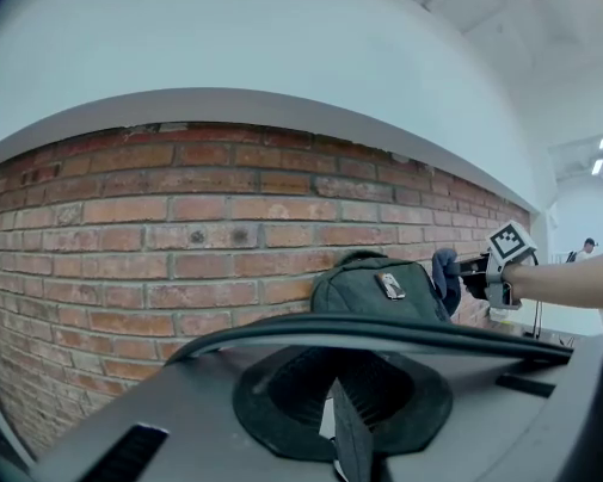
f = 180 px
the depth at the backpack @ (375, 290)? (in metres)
0.311 meters

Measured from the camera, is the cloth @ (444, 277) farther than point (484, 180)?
no

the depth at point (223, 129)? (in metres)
0.357 meters

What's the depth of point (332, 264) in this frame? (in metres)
0.410 meters

